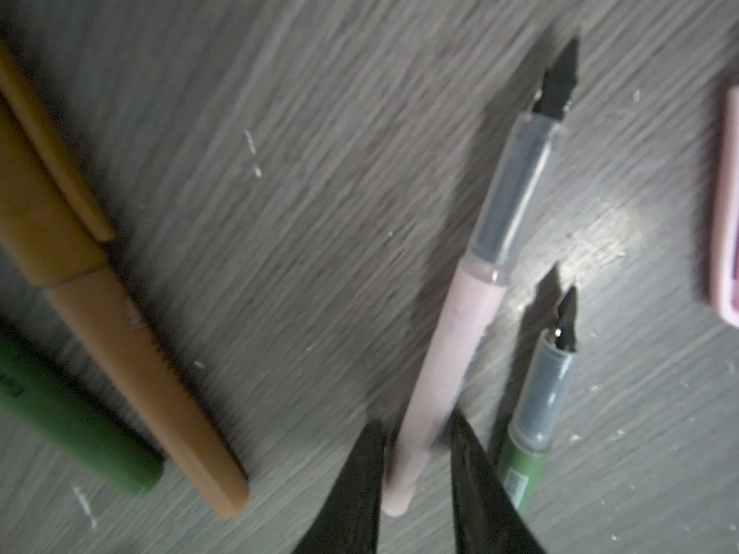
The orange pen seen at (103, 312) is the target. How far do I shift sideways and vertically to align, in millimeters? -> 71 mm left, then 46 mm up
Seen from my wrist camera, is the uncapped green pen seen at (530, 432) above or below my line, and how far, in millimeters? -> 13 mm up
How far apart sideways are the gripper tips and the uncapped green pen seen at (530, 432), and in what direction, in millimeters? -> 32 mm right
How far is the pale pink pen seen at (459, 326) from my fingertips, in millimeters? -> 45 mm
